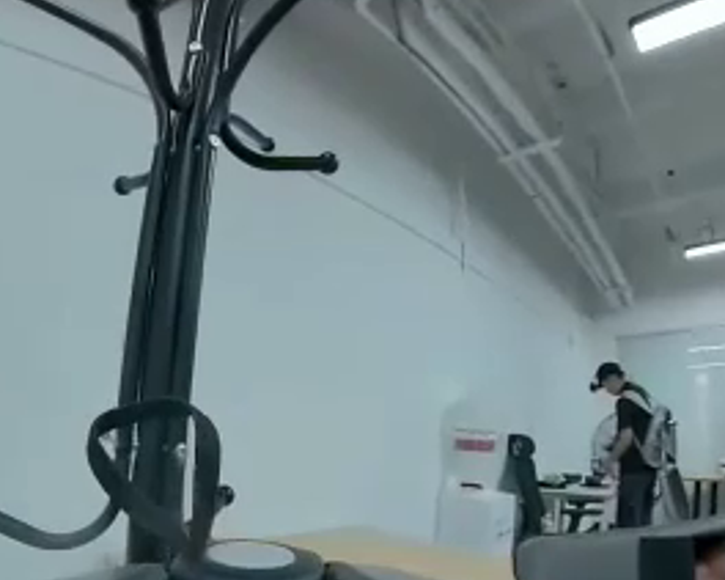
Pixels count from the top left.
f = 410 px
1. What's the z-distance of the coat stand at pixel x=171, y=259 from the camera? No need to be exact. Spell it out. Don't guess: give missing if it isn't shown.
twenty-nine centimetres
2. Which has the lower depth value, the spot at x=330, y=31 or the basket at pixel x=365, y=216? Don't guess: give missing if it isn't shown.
missing
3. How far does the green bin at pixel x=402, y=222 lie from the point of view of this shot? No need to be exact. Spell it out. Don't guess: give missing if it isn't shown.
missing
